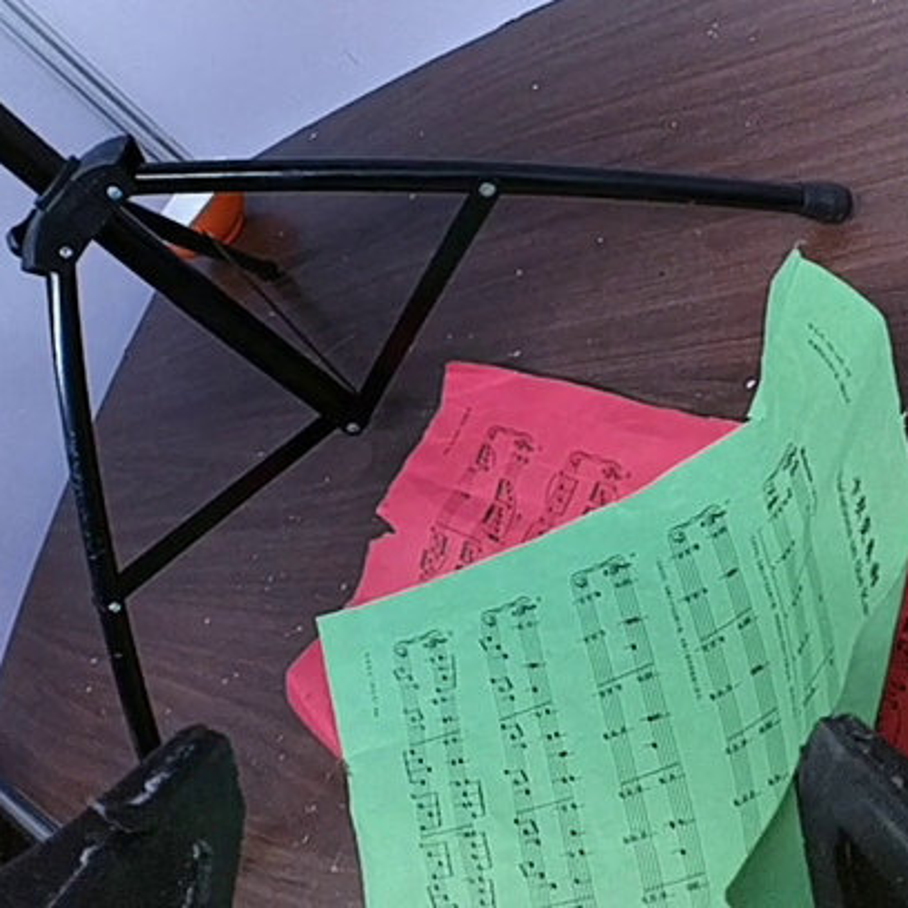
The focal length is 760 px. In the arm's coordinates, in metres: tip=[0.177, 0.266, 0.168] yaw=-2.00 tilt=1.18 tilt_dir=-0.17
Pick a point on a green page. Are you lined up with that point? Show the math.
Green page: at (577, 717)
Going straight down, the gripper lands at: (798, 817)
Gap right in the picture: about -0.075 m
Gap up in the picture: about 0.049 m
Picture right, in the arm's axes = (cos(yaw), sin(yaw)) = (cos(-2.00), sin(-2.00)) = (-0.416, -0.909)
Picture up, in the arm's axes = (-sin(yaw), cos(yaw)) = (0.909, -0.416)
Move = gap right * picture right + gap up * picture up = -0.075 * (-0.416, -0.909) + 0.049 * (0.909, -0.416) = (0.076, 0.048) m
New position = tip + move = (0.177, 0.266) + (0.076, 0.048) = (0.253, 0.314) m
Distance to move = sqrt(0.076^2 + 0.048^2) = 0.090 m
Lined up (within 0.02 m)? 0.090 >= 0.02, so no
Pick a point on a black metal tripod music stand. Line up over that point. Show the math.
Black metal tripod music stand: at (83, 194)
Going straight down, the gripper lands at: (798, 817)
Gap right in the picture: about -0.164 m
Gap up in the picture: about 0.204 m
Picture right, in the arm's axes = (cos(yaw), sin(yaw)) = (cos(-2.00), sin(-2.00)) = (-0.416, -0.909)
Picture up, in the arm's axes = (-sin(yaw), cos(yaw)) = (0.909, -0.416)
Move = gap right * picture right + gap up * picture up = -0.164 * (-0.416, -0.909) + 0.204 * (0.909, -0.416) = (0.254, 0.064) m
New position = tip + move = (0.177, 0.266) + (0.254, 0.064) = (0.431, 0.330) m
Distance to move = sqrt(0.254^2 + 0.064^2) = 0.262 m
Lined up before moving (within 0.02 m)? 0.262 >= 0.02, so no
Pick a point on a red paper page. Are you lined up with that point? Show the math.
Red paper page: at (524, 452)
Going straight down, the gripper lands at: (798, 817)
Gap right in the picture: about -0.091 m
Gap up in the picture: about 0.171 m
Picture right, in the arm's axes = (cos(yaw), sin(yaw)) = (cos(-2.00), sin(-2.00)) = (-0.416, -0.909)
Picture up, in the arm's axes = (-sin(yaw), cos(yaw)) = (0.909, -0.416)
Move = gap right * picture right + gap up * picture up = -0.091 * (-0.416, -0.909) + 0.171 * (0.909, -0.416) = (0.193, 0.012) m
New position = tip + move = (0.177, 0.266) + (0.193, 0.012) = (0.370, 0.278) m
Distance to move = sqrt(0.193^2 + 0.012^2) = 0.193 m
Lined up (within 0.02 m)? 0.193 >= 0.02, so no
